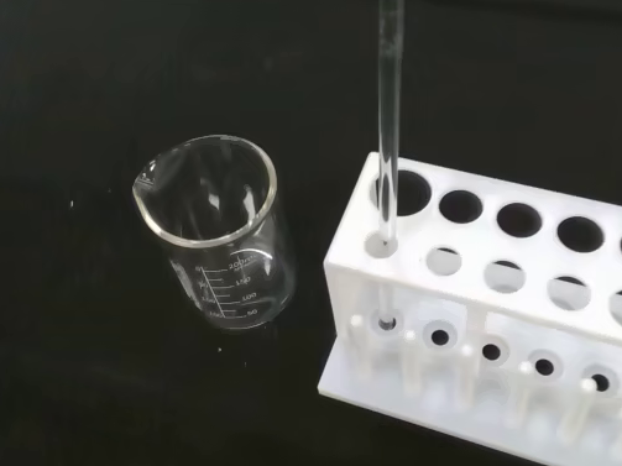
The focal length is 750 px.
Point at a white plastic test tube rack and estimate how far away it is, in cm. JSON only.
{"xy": [513, 354], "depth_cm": 40.6}
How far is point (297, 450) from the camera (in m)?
0.388
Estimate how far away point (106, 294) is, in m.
0.449
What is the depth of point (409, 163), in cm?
38.5
